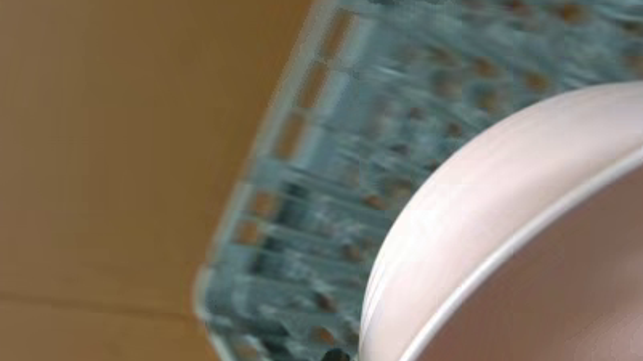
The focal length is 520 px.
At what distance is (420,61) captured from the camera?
46.4 cm

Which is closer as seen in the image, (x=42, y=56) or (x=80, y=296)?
(x=42, y=56)

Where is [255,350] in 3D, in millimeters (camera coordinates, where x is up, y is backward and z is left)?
(-152, -466, 58)

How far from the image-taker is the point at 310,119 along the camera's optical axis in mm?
511

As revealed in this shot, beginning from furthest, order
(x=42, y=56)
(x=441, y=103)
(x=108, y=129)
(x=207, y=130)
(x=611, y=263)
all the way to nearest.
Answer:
(x=207, y=130)
(x=108, y=129)
(x=42, y=56)
(x=441, y=103)
(x=611, y=263)

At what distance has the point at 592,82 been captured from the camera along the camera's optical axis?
32.9cm

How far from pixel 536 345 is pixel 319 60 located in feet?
1.340

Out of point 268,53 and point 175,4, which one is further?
point 268,53

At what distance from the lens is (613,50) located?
322mm

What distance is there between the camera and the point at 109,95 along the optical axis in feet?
1.687

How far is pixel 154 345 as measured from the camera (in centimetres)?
60.0

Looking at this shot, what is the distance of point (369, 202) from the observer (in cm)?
47.1

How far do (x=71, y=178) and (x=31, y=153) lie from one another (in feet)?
0.134

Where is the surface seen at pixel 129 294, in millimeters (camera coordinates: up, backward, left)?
(-123, -572, 205)

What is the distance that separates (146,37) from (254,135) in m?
0.150

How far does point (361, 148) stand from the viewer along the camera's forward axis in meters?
0.501

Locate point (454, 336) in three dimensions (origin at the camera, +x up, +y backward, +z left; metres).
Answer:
(-0.036, -0.117, -0.031)

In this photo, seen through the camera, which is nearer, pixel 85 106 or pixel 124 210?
pixel 85 106

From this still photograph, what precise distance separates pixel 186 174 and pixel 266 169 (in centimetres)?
11.1

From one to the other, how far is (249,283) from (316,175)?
13.0 centimetres

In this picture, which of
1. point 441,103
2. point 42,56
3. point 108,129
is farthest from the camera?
point 108,129

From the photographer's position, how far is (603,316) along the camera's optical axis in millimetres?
121

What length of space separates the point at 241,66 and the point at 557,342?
1.630 ft
